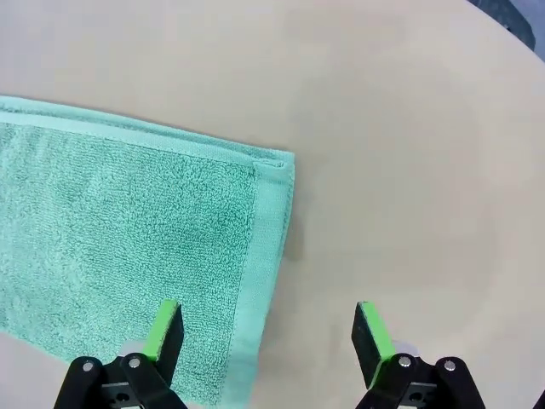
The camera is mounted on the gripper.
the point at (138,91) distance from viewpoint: 15.5 cm
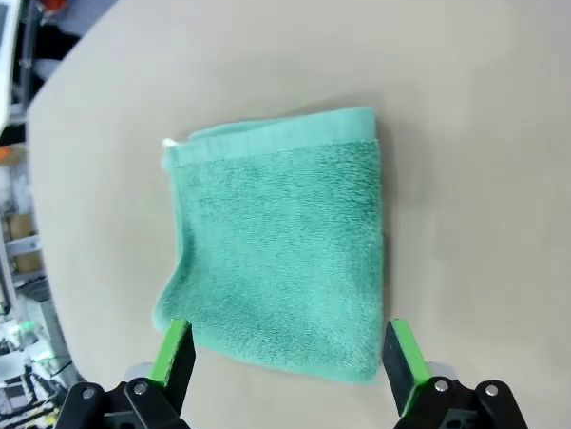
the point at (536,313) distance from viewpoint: 15.7 cm
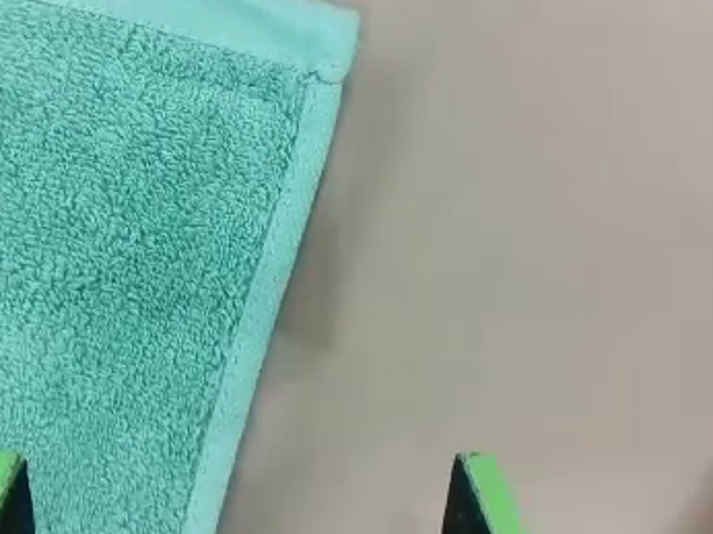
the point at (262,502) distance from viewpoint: 19.3 cm
